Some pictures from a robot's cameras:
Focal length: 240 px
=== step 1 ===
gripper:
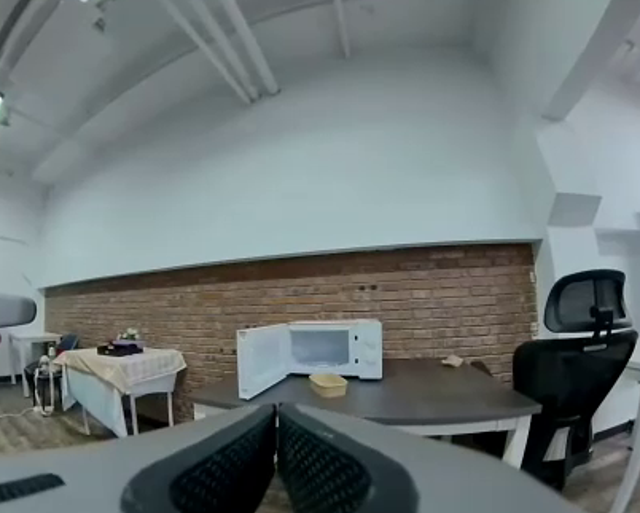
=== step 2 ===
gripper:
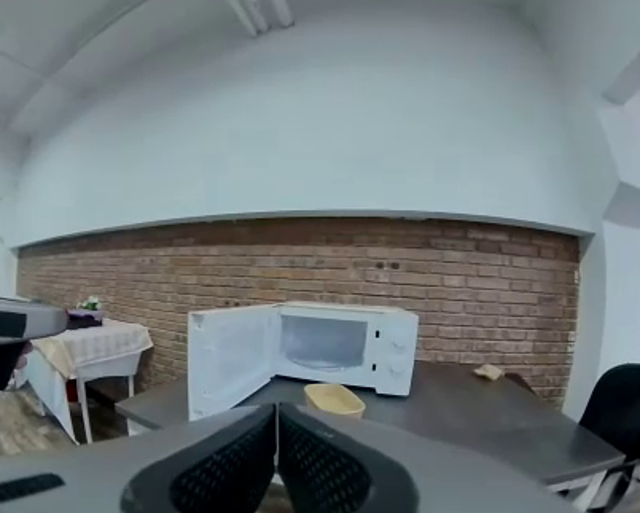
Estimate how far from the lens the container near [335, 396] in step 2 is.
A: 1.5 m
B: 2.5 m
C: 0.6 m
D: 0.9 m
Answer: C
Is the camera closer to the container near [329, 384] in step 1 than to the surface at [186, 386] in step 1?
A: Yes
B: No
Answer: A
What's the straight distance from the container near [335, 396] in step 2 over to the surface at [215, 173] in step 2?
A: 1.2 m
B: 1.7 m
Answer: A
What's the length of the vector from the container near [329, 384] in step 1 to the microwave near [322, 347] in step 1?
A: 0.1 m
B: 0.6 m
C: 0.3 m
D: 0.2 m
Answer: C
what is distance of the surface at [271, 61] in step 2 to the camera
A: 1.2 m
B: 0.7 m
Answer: A
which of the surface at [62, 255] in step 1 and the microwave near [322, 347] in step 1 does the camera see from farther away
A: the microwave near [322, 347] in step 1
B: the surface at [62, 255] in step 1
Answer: B
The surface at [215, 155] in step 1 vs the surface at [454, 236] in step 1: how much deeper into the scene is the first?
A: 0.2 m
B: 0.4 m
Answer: B
